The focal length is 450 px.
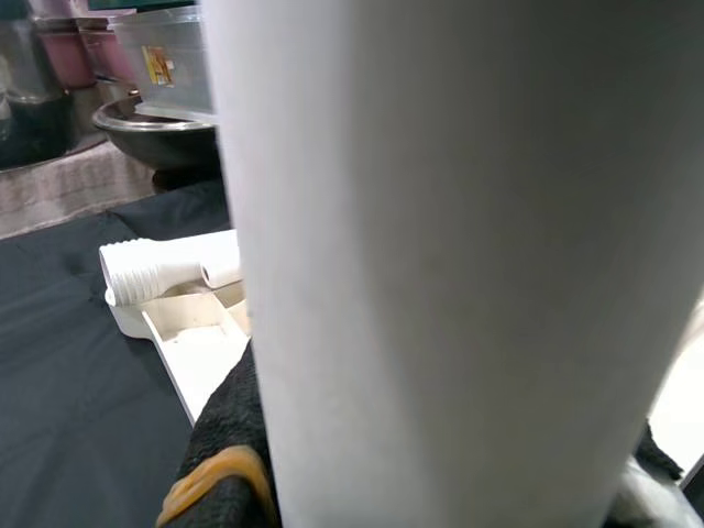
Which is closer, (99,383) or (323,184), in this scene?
(323,184)

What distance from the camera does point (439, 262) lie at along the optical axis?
0.159ft

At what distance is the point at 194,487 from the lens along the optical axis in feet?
0.206

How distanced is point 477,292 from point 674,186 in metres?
0.023

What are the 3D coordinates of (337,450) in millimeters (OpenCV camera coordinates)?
(-2, 27, 62)

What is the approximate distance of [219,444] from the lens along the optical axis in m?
0.069

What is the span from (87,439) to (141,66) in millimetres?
665

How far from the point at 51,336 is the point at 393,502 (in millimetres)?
377

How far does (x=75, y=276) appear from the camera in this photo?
428 mm

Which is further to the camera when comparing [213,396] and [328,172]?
[213,396]

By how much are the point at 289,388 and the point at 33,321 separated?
39.8cm

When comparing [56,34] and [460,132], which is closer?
[460,132]

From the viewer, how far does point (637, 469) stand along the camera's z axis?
63 millimetres

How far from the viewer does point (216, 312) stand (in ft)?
1.062

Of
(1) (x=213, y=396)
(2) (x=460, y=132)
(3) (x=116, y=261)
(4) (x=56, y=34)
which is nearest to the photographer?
(2) (x=460, y=132)

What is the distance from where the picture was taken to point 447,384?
5.4 centimetres

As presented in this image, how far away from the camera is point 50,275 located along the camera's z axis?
431 mm

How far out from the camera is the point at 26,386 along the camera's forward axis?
11.93 inches

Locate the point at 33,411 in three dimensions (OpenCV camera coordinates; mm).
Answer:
(-206, 98, 285)

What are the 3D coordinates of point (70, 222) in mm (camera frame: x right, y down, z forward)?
(-348, -47, 543)

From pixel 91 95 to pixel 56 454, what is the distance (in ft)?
2.798

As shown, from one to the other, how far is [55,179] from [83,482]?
72.8 centimetres

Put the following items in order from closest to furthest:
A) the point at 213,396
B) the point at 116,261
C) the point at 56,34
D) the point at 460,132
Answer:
the point at 460,132, the point at 213,396, the point at 116,261, the point at 56,34
